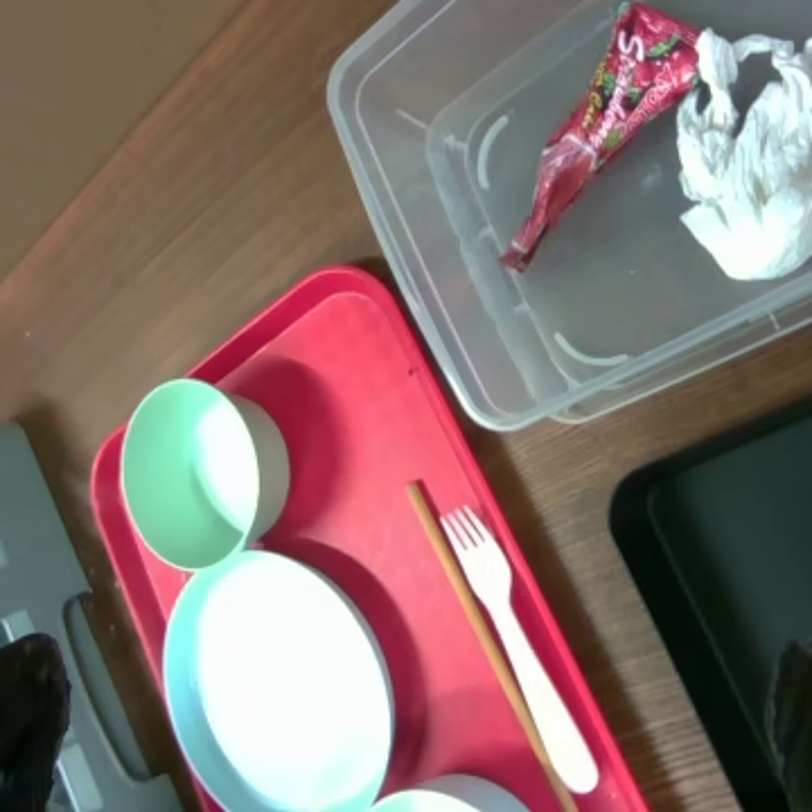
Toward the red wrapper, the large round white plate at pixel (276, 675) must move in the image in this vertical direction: up.
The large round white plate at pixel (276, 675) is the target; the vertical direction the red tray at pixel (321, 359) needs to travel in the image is down.
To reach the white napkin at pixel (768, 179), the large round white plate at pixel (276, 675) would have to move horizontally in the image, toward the right.
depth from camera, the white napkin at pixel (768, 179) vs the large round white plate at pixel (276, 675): closer
